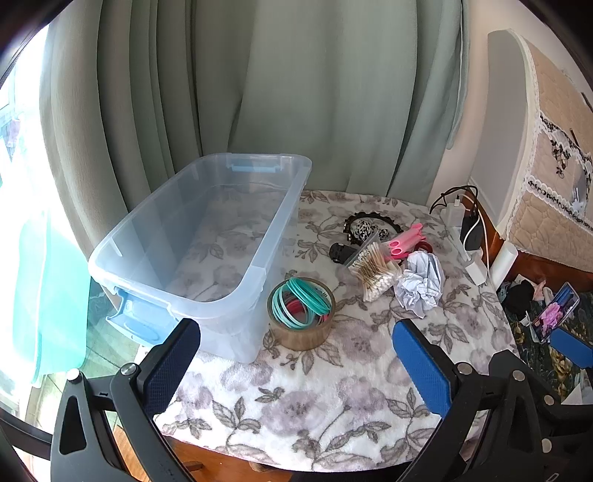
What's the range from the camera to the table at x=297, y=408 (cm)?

22.6cm

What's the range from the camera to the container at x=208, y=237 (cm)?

42.8cm

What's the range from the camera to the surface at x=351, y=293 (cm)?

35.0cm

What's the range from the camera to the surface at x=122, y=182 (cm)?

25.5cm

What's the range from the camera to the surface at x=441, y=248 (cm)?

42.5cm

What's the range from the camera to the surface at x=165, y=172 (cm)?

40.7cm

